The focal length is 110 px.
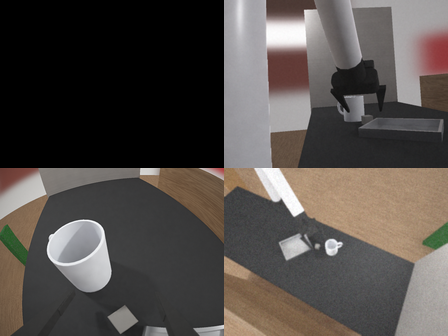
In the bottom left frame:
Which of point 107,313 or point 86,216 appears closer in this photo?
point 107,313

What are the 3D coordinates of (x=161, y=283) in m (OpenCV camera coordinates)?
(0.082, 0.052, 0.167)

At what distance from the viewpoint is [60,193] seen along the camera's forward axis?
0.481 m

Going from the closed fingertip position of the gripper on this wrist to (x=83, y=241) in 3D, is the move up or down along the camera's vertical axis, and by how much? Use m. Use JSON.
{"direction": "up", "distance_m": 0.070}

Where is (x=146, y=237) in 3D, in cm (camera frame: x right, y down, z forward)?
(7.6, -3.1, 23.3)

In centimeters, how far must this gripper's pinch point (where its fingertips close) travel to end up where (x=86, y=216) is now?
24.6

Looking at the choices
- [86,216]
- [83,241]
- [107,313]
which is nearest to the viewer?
[107,313]

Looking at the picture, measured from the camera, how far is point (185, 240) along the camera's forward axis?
218mm

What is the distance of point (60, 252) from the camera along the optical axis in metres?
0.152

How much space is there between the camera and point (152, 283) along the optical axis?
16.9 cm

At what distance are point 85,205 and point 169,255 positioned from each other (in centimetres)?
30.3

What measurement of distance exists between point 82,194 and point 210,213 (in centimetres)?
58.5

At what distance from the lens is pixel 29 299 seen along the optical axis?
16.3cm

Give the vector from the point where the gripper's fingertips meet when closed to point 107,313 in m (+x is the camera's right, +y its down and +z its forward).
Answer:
(-0.009, 0.039, 0.020)

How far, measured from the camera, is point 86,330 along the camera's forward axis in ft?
0.433

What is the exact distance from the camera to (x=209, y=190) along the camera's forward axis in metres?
0.292

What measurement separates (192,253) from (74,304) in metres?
0.251

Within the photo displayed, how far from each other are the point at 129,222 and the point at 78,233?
0.490 ft

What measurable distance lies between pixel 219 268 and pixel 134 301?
8.13 inches

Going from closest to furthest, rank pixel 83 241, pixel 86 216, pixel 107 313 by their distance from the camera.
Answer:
pixel 107 313 < pixel 83 241 < pixel 86 216

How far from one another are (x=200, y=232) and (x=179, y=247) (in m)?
0.113

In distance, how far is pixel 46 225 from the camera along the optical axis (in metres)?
0.305

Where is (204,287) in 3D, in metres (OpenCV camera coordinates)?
(0.169, 0.067, 0.146)

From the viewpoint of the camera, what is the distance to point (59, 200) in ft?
1.374
